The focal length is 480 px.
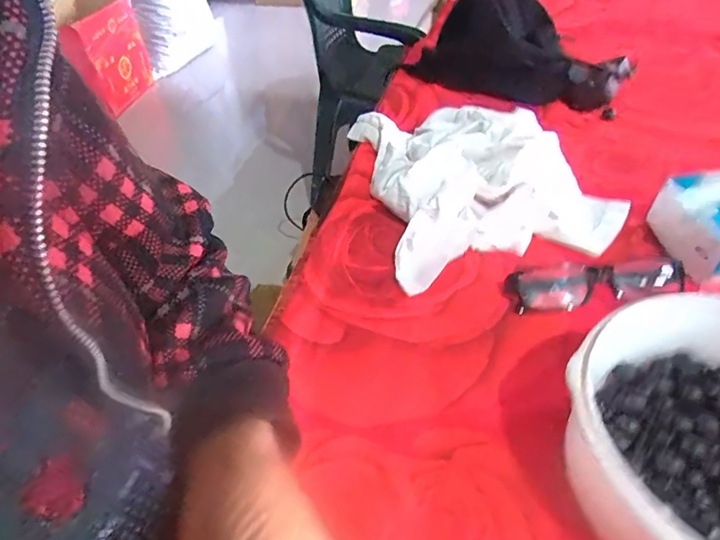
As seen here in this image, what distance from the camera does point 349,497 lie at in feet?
0.913

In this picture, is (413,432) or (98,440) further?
(413,432)

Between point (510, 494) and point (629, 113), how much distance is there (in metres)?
0.532

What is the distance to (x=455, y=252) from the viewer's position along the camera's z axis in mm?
396

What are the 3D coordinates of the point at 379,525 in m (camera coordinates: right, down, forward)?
(0.011, 0.143, 0.270)

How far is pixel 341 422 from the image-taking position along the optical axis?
0.318 metres

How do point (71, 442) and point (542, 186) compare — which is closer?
point (71, 442)

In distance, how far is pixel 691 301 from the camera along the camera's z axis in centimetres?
28.7

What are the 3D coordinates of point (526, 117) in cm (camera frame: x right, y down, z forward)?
(16.9, -15.6, 49.1)

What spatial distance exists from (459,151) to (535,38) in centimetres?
25.6

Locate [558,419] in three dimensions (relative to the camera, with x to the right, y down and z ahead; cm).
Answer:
(12.9, 9.7, 31.3)

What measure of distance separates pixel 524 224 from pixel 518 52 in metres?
0.347

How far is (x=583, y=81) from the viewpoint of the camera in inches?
23.83

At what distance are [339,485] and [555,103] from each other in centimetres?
55.4

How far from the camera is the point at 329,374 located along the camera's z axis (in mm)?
345

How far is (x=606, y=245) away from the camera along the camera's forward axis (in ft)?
1.396

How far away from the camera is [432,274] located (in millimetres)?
394

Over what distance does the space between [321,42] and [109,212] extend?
36.06 inches

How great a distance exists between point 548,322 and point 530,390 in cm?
6.5

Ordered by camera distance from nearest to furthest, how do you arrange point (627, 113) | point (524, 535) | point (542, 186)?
point (524, 535)
point (542, 186)
point (627, 113)

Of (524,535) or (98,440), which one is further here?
(524,535)

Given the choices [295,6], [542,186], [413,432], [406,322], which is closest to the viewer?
[413,432]

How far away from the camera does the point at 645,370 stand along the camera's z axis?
1.031ft
